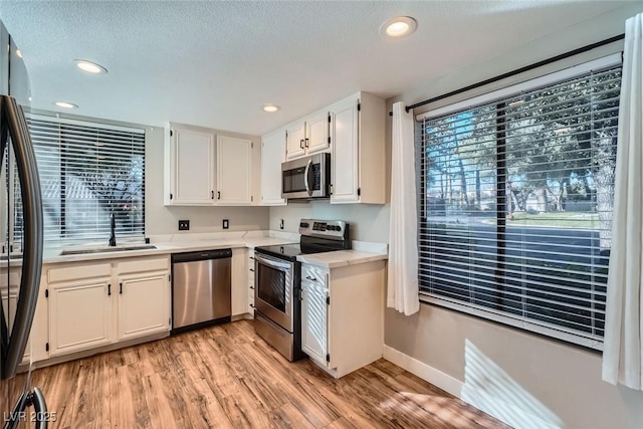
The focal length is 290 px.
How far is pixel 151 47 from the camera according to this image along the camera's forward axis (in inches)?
67.9

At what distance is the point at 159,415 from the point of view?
1.86m

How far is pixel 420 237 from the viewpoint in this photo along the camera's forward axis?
2.35 meters

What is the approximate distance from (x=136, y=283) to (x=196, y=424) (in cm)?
152

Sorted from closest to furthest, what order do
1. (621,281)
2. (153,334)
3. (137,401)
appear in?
1. (621,281)
2. (137,401)
3. (153,334)

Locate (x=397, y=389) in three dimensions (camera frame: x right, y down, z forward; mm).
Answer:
(554, 1277, 2141)

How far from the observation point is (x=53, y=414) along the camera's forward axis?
1845 millimetres

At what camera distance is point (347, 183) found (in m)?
2.49

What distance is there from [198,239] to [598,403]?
3.69 m

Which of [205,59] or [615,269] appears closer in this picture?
[615,269]

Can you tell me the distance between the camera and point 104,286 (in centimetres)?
261

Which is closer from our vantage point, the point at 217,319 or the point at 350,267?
the point at 350,267

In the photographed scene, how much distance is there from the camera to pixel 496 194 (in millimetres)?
1884

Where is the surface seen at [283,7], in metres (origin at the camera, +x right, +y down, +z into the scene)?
(-0.18, -0.98, 1.39)

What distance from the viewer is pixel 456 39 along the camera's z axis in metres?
1.69

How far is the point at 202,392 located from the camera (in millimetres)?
2102

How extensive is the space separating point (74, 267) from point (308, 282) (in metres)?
1.98

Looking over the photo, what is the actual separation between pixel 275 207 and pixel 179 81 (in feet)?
7.05

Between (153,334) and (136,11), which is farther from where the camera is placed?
(153,334)

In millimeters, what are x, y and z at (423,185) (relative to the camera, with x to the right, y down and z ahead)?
(807, -231, 2320)

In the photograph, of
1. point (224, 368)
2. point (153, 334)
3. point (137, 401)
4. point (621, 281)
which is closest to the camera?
point (621, 281)

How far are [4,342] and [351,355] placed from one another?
2.10 metres

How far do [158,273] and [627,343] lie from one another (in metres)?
3.35
